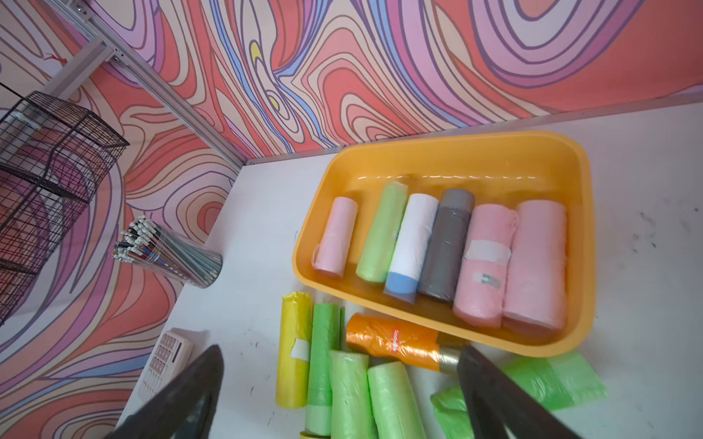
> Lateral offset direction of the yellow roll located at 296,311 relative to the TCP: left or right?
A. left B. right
A. left
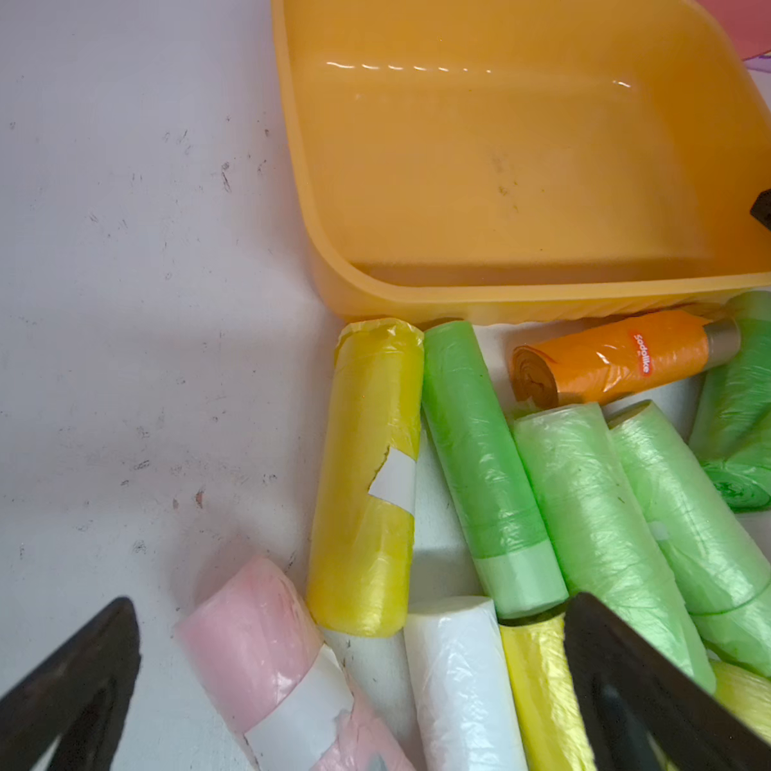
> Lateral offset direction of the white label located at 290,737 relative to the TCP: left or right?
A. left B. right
A. left
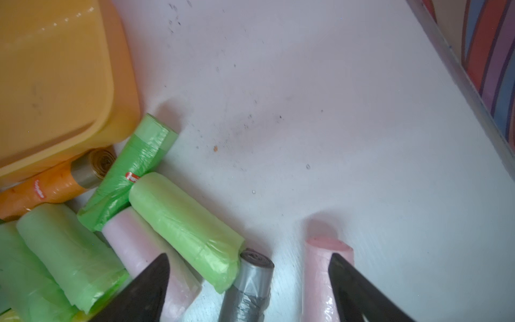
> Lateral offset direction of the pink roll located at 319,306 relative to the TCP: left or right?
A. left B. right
B. right
